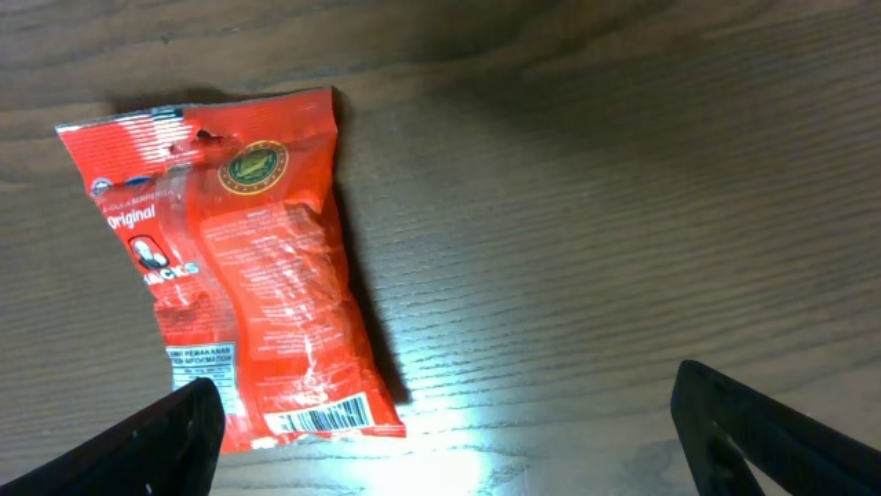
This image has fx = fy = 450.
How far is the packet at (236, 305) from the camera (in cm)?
19.6
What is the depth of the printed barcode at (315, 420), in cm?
19.3
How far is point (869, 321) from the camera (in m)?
0.20
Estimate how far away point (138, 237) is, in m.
0.18
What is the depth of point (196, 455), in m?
0.09
